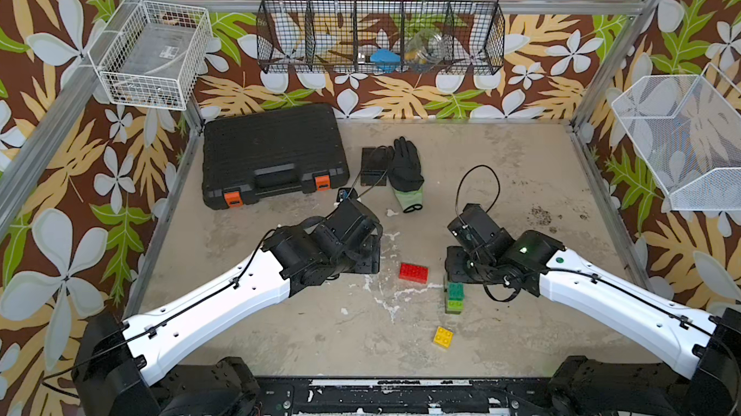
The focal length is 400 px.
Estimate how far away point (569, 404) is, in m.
0.655
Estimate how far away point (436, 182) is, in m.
1.083
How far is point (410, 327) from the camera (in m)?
0.850
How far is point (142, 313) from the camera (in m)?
0.441
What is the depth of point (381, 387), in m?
0.782
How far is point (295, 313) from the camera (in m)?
0.870
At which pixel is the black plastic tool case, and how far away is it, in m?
(278, 151), 1.066 m
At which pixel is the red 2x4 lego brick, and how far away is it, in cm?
(421, 274), 89.7 cm
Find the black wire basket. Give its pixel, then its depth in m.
(319, 28), 0.987 m
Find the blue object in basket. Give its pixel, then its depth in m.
(388, 61), 0.954 m
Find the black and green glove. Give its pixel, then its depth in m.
(405, 178), 1.079 m
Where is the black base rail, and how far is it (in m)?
(515, 407), 0.752 m
